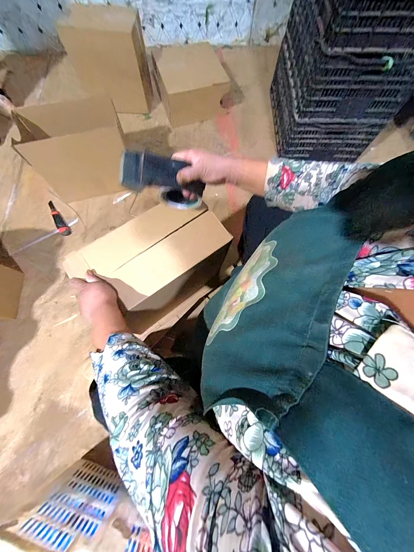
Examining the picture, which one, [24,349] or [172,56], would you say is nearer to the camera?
[24,349]

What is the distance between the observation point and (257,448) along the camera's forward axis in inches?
5.61

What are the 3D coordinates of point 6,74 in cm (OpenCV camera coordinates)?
(-141.4, -142.8, 143.0)

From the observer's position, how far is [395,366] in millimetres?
118

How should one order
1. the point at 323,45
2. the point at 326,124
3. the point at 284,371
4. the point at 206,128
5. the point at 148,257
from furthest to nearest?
the point at 206,128 → the point at 326,124 → the point at 323,45 → the point at 148,257 → the point at 284,371

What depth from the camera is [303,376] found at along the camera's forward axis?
0.145 metres

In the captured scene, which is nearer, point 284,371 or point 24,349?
point 284,371

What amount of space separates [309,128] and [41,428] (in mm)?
1512

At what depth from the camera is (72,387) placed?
776 millimetres

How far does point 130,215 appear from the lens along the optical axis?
38.68 inches

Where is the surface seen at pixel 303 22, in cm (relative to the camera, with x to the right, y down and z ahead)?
(40.0, -105.8, 85.1)

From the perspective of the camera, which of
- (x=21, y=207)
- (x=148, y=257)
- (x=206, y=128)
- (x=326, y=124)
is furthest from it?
(x=206, y=128)

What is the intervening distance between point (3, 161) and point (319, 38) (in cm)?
146.3

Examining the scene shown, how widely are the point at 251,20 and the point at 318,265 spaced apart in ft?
6.592

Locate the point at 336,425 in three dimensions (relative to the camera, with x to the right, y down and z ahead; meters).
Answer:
(0.066, 0.075, 0.117)

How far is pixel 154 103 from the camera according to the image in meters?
1.151

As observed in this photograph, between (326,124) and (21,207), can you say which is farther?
(21,207)

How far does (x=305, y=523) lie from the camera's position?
0.105 m

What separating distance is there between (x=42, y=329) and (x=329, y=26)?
4.501 ft

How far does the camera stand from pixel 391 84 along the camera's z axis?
0.742 m

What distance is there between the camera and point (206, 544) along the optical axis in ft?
0.430

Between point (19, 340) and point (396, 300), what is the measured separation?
1.130m

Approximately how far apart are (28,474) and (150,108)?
1.627m
